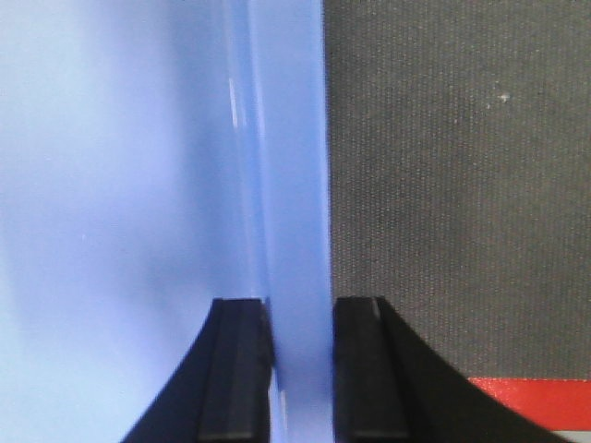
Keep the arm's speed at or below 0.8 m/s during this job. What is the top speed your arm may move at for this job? The arm may move at up to 0.8 m/s.
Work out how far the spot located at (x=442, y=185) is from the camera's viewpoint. 21.1 centimetres
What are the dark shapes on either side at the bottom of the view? They look like the black fingers of your gripper.
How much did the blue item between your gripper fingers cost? Can't tell from the photo.
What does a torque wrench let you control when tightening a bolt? How much torque is applied.
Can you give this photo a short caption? A close wrist-camera view of a blue item between black gripper fingers, above a dark textured surface.
